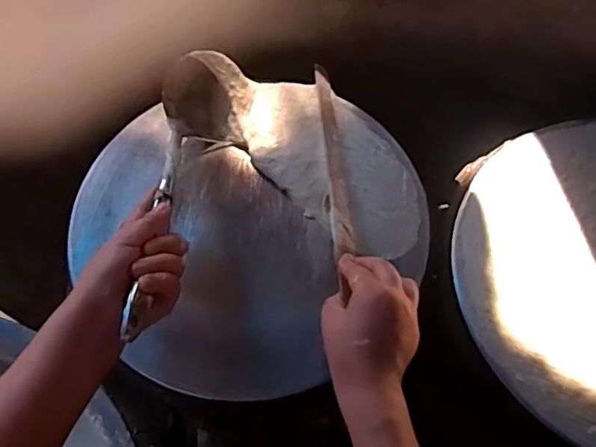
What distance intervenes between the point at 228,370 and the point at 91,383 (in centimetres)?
13.6

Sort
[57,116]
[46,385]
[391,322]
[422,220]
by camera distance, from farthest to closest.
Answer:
[57,116] > [422,220] > [391,322] > [46,385]

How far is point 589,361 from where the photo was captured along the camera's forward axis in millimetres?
522

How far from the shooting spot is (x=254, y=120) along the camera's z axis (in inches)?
24.26

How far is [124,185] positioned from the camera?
60.8 cm

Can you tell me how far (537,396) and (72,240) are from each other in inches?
19.19

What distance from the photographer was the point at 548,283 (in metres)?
0.57

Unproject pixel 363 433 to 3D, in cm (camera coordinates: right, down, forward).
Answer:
(4.8, 15.4, 39.8)

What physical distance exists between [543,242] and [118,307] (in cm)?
43.3

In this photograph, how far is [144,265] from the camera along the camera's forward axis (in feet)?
1.43

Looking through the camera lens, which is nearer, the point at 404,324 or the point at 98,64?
the point at 404,324

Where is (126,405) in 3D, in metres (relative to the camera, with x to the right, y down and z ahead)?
(-0.407, 0.431, 1.286)

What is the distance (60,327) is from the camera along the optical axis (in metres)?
0.41

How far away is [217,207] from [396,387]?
0.883ft

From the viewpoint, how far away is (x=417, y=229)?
57.5 centimetres

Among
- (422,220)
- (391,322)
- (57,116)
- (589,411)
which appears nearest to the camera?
(391,322)

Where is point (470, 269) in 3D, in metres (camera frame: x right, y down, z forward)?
(0.177, 0.047, 0.558)

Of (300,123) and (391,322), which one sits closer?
(391,322)

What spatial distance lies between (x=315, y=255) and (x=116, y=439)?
29.9 centimetres

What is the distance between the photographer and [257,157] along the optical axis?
60.2 cm

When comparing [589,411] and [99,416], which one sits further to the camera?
[99,416]

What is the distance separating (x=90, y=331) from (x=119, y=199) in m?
0.22

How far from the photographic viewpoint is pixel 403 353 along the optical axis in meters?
0.45
